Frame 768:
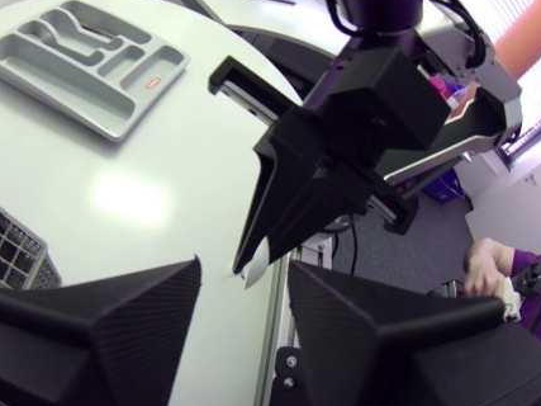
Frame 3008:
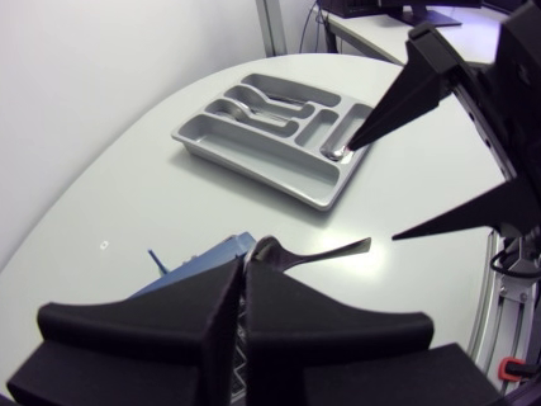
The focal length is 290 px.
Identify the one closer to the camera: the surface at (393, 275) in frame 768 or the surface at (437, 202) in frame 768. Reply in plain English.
Comparing how far the surface at (393, 275) in frame 768 and the surface at (437, 202) in frame 768 are from the camera, the nearer is the surface at (393, 275) in frame 768.

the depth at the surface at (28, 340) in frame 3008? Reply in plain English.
Seen from the camera, the surface at (28, 340) in frame 3008 lies at a depth of 14.1in.

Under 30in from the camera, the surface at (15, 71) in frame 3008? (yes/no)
Yes

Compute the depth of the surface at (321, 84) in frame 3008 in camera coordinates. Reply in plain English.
The camera sees the surface at (321, 84) in frame 3008 at a depth of 27.6in.

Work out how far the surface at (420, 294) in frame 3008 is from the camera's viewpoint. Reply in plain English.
Looking through the camera, the surface at (420, 294) in frame 3008 is about 13.6in away.

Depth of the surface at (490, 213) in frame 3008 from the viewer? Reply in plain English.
The photo places the surface at (490, 213) in frame 3008 at a depth of 4.8in.

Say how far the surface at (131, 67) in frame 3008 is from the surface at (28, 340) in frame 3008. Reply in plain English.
The segment joining the surface at (131, 67) in frame 3008 and the surface at (28, 340) in frame 3008 has a length of 28.7in.

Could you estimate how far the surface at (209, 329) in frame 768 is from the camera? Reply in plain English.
Seen from the camera, the surface at (209, 329) in frame 768 lies at a depth of 13.4in.

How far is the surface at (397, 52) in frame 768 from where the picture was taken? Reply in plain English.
Judging by eye, the surface at (397, 52) in frame 768 is 4.0in from the camera.

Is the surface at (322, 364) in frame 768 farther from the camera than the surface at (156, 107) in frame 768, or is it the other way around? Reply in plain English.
Ranking the surface at (322, 364) in frame 768 and the surface at (156, 107) in frame 768 by depth, the farther comes out as the surface at (156, 107) in frame 768.

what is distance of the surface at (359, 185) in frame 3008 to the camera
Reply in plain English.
The surface at (359, 185) in frame 3008 has a depth from the camera of 18.8in.

